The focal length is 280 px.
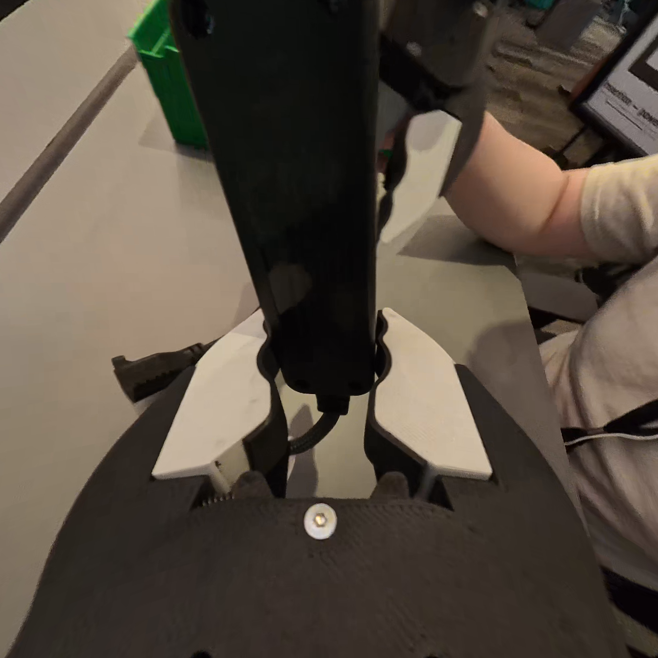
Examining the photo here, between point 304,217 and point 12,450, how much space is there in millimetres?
283

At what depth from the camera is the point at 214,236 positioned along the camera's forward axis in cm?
31.0

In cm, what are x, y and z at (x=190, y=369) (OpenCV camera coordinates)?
(-4.5, 1.3, 9.0)

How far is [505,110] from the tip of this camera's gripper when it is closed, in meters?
2.951

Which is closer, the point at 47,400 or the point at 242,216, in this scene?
the point at 242,216

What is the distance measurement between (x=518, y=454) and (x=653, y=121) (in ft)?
2.785

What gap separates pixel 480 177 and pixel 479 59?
0.576ft

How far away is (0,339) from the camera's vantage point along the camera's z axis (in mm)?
227

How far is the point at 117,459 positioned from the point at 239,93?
83mm

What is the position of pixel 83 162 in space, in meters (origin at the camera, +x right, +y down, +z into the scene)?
(-0.281, -0.191, 0.315)

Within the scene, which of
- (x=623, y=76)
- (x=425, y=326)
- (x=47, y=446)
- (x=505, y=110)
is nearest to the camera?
(x=47, y=446)

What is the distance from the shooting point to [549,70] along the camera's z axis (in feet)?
8.715

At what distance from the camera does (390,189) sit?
0.145m

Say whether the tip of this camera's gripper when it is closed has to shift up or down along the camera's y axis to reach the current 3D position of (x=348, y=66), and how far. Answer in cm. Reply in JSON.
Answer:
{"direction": "up", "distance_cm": 3.8}

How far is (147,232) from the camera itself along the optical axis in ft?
0.967

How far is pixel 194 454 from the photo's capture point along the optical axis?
65mm

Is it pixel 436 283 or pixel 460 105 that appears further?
pixel 436 283

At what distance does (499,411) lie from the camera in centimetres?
7.5

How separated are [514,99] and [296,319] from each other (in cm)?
324.3

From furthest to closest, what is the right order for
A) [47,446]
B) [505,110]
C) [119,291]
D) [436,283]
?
1. [505,110]
2. [436,283]
3. [119,291]
4. [47,446]

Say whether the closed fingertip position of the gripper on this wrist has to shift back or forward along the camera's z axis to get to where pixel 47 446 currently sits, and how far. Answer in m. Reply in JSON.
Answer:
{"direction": "forward", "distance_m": 0.060}

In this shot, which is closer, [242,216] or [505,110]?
[242,216]

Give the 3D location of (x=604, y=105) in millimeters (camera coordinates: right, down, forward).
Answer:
(577, -470, 579)

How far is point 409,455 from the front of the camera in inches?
2.54

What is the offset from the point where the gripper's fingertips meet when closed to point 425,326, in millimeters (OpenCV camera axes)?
(111, 6, 174)

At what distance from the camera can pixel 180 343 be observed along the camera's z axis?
0.835 ft
